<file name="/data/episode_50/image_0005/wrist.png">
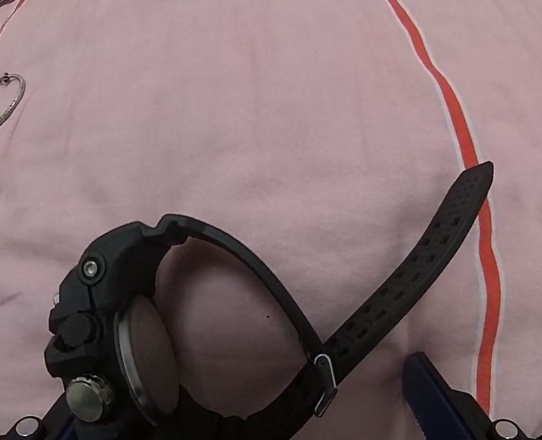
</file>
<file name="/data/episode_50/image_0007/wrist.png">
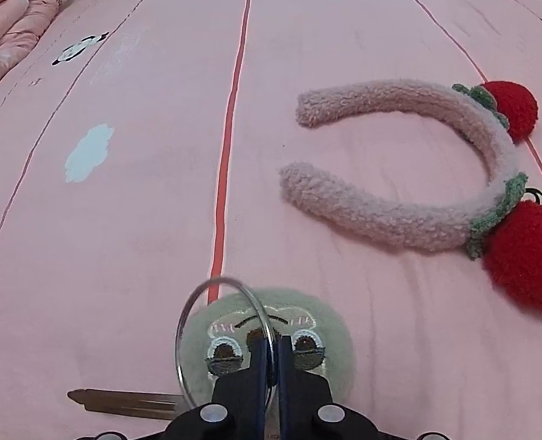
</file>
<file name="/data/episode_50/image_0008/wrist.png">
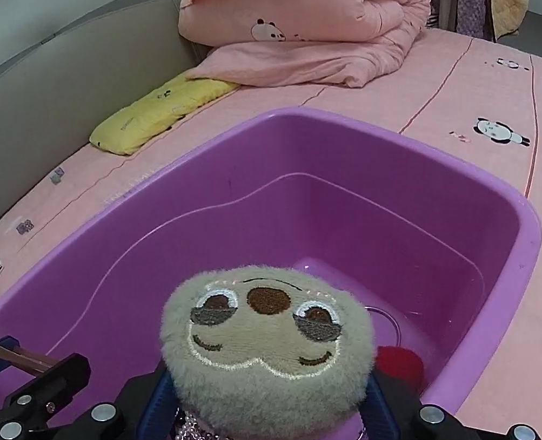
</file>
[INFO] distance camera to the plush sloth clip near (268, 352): 8.8 cm
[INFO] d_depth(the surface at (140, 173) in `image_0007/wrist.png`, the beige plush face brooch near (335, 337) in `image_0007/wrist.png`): 12.1 cm
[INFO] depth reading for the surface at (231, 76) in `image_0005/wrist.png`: 11.8 cm
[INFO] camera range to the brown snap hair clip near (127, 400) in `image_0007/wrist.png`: 14.9 cm
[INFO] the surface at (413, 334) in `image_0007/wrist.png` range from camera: 14.9 cm
